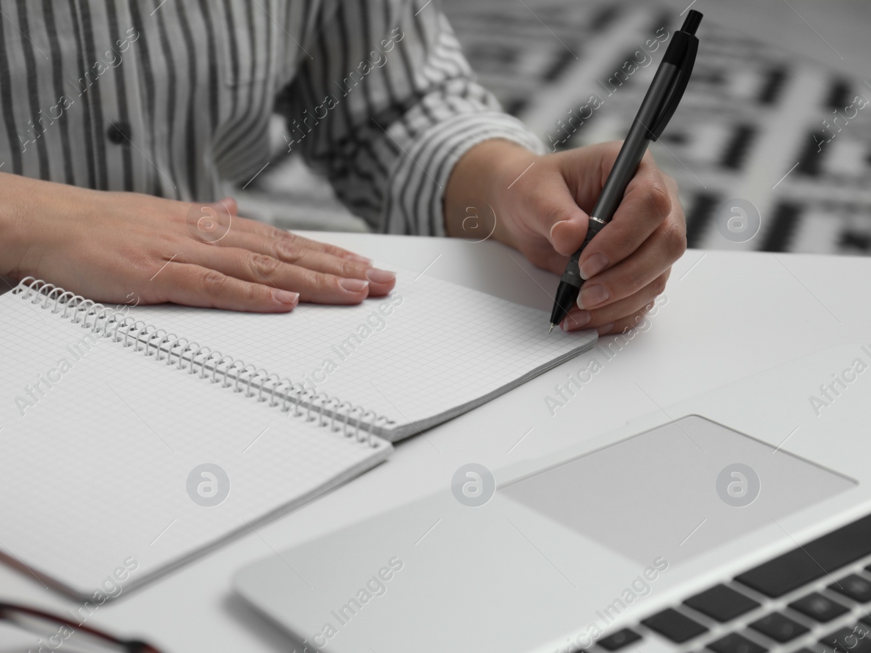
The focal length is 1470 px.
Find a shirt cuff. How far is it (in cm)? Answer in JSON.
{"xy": [438, 166], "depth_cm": 74.3}
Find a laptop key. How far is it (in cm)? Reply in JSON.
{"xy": [722, 603], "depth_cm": 40.1}
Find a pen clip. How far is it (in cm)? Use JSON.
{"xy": [676, 84], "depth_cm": 57.4}
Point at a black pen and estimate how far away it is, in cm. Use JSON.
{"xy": [634, 150], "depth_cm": 57.0}
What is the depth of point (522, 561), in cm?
42.1
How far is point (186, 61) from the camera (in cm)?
73.6
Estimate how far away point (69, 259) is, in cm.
57.2
